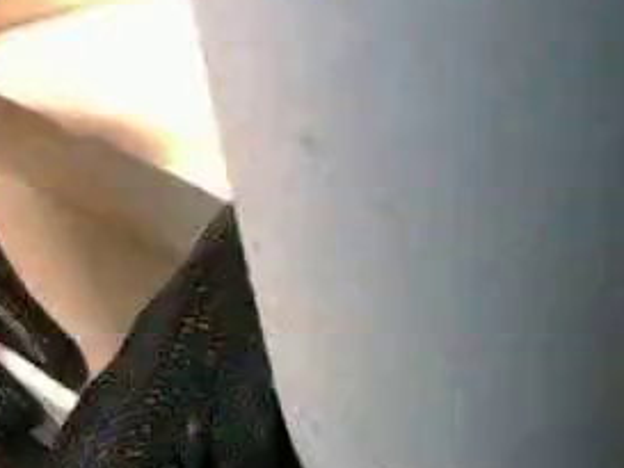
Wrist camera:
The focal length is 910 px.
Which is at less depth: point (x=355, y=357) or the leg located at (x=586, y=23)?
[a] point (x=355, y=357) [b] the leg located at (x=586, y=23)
[b] the leg located at (x=586, y=23)
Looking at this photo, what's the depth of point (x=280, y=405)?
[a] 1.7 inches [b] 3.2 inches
[b] 3.2 inches
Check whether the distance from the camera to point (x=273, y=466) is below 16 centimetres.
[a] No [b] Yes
[b] Yes
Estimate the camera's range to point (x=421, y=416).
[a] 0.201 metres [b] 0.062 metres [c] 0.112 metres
[b] 0.062 metres
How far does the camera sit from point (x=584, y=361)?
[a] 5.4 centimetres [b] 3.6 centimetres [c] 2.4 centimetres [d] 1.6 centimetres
[a] 5.4 centimetres
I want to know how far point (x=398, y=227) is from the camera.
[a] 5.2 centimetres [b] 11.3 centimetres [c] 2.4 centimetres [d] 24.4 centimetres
[a] 5.2 centimetres
